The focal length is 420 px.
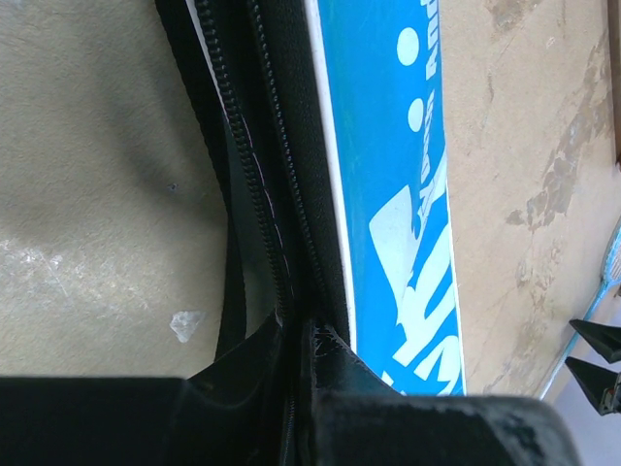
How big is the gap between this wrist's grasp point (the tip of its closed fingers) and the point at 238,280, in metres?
0.06

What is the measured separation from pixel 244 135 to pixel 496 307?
14.43 inches

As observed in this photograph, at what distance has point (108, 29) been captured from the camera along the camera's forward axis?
0.424 feet

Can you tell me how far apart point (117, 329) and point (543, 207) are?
355 mm

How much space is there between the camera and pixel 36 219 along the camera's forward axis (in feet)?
0.45

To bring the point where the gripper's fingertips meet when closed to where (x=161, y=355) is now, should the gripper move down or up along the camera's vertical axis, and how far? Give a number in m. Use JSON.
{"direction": "down", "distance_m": 0.029}

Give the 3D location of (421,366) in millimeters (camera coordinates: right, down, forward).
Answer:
(78, 93, 287)

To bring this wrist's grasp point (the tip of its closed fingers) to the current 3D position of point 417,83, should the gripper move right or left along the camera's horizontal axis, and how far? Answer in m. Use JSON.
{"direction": "right", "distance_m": 0.043}

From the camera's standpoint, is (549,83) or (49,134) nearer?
(49,134)

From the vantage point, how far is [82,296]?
0.16m

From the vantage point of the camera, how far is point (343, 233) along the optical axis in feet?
0.37

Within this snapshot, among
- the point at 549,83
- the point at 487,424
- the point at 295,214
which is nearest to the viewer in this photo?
the point at 487,424

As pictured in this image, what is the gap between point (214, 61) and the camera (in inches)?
3.58

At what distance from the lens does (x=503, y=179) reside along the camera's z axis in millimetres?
304

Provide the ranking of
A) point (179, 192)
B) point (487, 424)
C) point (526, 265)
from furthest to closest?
point (526, 265)
point (179, 192)
point (487, 424)

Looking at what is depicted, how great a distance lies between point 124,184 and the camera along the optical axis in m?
0.15

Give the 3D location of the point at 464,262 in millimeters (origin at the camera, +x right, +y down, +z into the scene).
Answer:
(120, 23, 320)

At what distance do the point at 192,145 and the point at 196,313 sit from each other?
77 millimetres

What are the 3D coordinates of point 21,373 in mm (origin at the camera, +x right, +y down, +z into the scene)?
(-107, 52, 156)

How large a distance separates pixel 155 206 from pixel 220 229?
0.100 ft

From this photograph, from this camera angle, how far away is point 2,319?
0.14 m

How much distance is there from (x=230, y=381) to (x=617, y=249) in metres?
0.64

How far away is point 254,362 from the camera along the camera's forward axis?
0.09m

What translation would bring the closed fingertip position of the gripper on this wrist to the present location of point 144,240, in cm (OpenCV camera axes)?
(-6.2, -2.4, 1.5)

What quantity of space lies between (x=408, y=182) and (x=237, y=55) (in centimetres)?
9.3

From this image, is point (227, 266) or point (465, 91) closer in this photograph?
point (227, 266)

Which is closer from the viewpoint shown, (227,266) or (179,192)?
(179,192)
